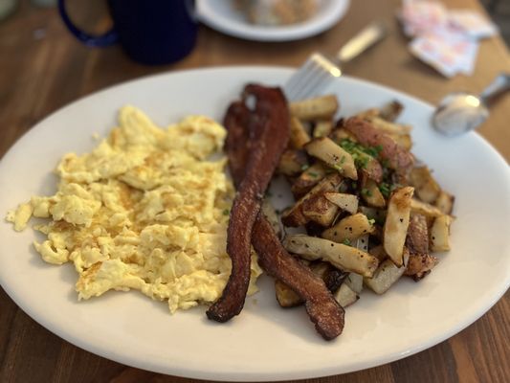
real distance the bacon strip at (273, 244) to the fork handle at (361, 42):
24.8 centimeters
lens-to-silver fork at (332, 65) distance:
57.1 centimeters
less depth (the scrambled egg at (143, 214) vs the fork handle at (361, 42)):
the scrambled egg
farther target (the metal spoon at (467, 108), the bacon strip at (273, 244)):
the metal spoon
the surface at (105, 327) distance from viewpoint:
41.7 centimeters
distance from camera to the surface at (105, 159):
49.2 centimeters
